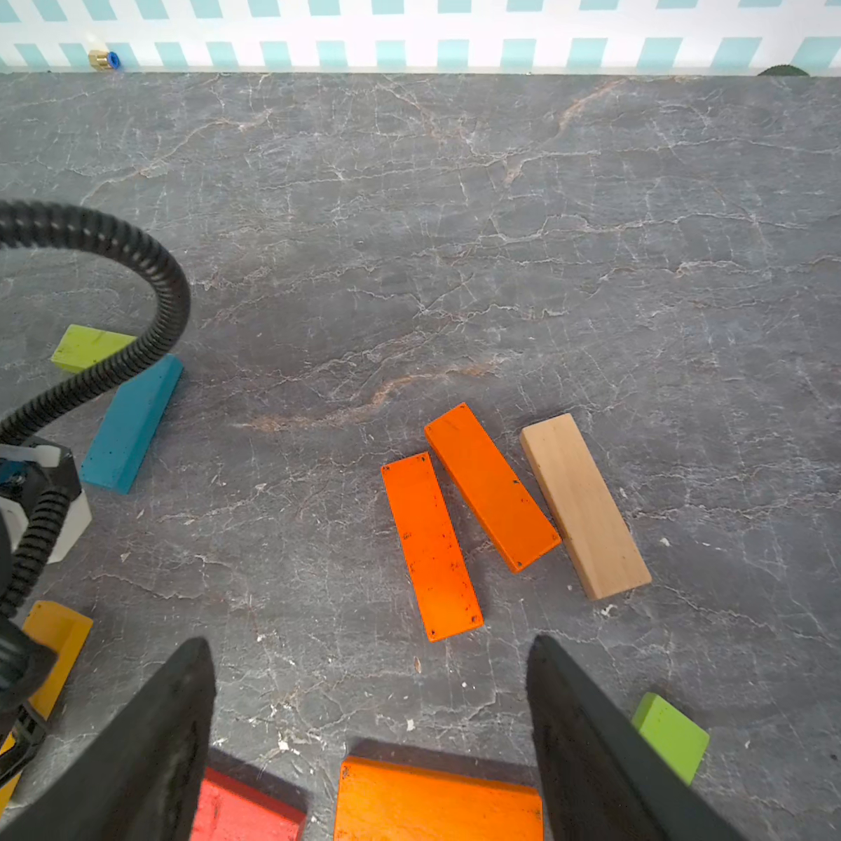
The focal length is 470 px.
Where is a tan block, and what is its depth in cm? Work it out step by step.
Position in the image: (582, 506)
Endpoints: (555, 519), (610, 495)
Size in the image = sqrt((610 - 555)^2 + (519 - 495)^2) = 60 px
Actual size ≈ 3.2 cm
Depth = focal length * actual size / size in the image = 470 * 3.2 / 60 = 25.1 cm
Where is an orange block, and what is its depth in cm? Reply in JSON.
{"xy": [436, 800], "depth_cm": 20.9}
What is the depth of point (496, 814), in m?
0.20
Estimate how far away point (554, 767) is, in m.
0.08
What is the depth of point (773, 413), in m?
0.27
